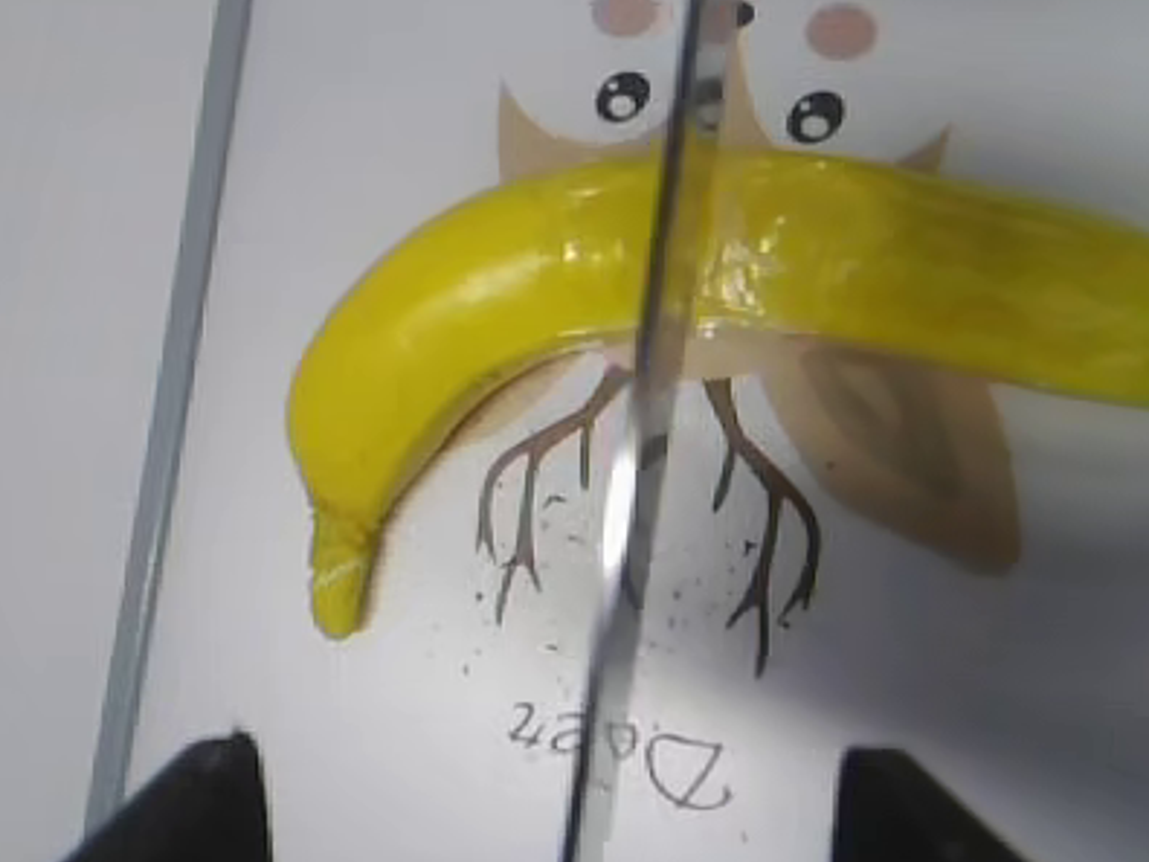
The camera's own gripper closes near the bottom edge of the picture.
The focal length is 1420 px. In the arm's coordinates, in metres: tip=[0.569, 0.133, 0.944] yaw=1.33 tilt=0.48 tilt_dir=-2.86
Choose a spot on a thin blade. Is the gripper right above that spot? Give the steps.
Thin blade: at (689, 169)
Going straight down, the gripper lands at: (741, 685)
Offset right in the picture ≈ -0.005 m
Offset up in the picture ≈ 0.091 m
Picture right, in the arm's axes = (cos(yaw), sin(yaw)) = (cos(1.33), sin(1.33)) = (0.238, 0.971)
Picture up, in the arm's axes = (-sin(yaw), cos(yaw)) = (-0.971, 0.238)
Move = offset right * picture right + offset up * picture up = -0.005 * (0.238, 0.971) + 0.091 * (-0.971, 0.238) = (-0.090, 0.017) m
Goal = tip + move = (0.569, 0.133) + (-0.090, 0.017) = (0.479, 0.150) m
Distance to move = sqrt((-0.090)^2 + 0.017^2) = 0.092 m
Lined up (within 0.02 m)? 0.092 >= 0.02, so no
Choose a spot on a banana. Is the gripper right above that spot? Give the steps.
Banana: at (1005, 285)
Going straight down, the gripper lands at: (741, 685)
Offset right in the picture ≈ 0.047 m
Offset up in the picture ≈ 0.070 m
Picture right, in the arm's axes = (cos(yaw), sin(yaw)) = (cos(1.33), sin(1.33)) = (0.238, 0.971)
Picture up, in the arm's axes = (-sin(yaw), cos(yaw)) = (-0.971, 0.238)
Move = offset right * picture right + offset up * picture up = 0.047 * (0.238, 0.971) + 0.070 * (-0.971, 0.238) = (-0.057, 0.062) m
Goal = tip + move = (0.569, 0.133) + (-0.057, 0.062) = (0.512, 0.195) m
Distance to move = sqrt((-0.057)^2 + 0.062^2) = 0.084 m
Lined up (within 0.02 m)? 0.084 >= 0.02, so no
